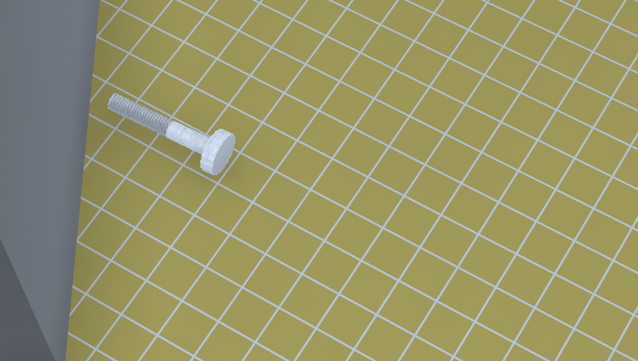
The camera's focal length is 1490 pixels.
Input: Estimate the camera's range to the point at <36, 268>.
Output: Approx. 536 mm
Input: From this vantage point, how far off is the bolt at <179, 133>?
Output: Approx. 625 mm
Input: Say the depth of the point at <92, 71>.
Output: Approx. 657 mm
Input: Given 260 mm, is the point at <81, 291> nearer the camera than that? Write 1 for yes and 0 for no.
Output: 0
